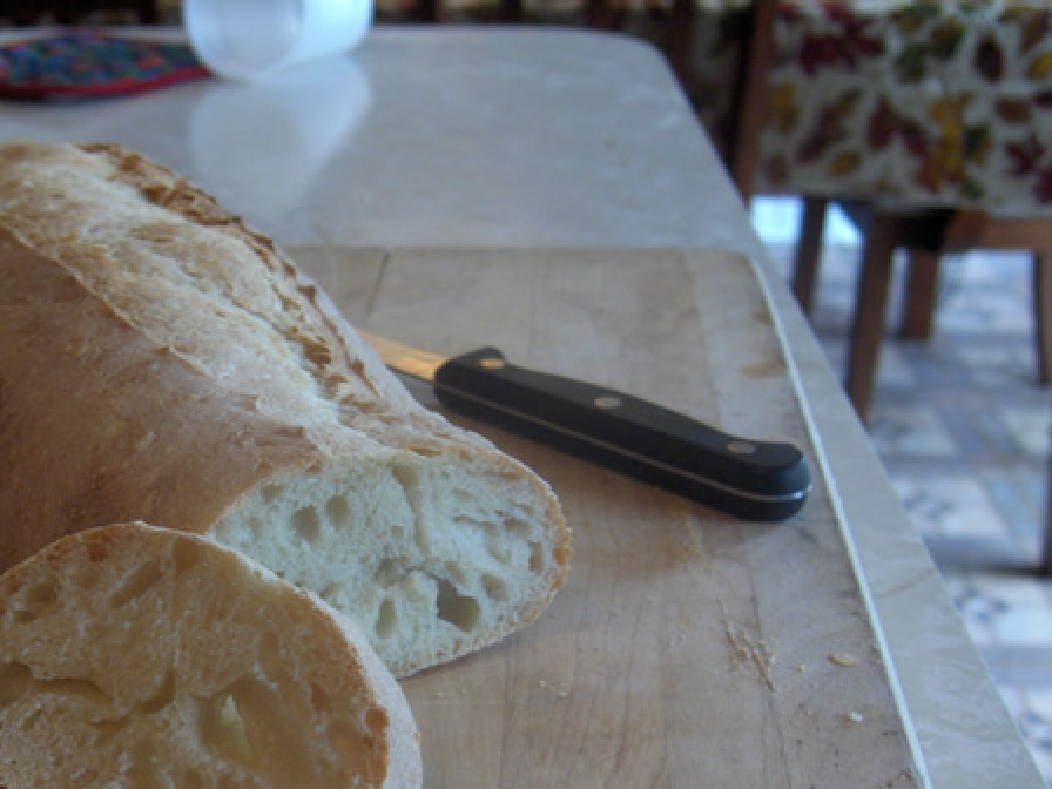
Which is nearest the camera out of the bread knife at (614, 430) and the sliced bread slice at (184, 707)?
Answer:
the sliced bread slice
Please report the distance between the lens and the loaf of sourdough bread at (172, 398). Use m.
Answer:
0.577 m
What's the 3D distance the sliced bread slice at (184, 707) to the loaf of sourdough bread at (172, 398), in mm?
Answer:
99 mm
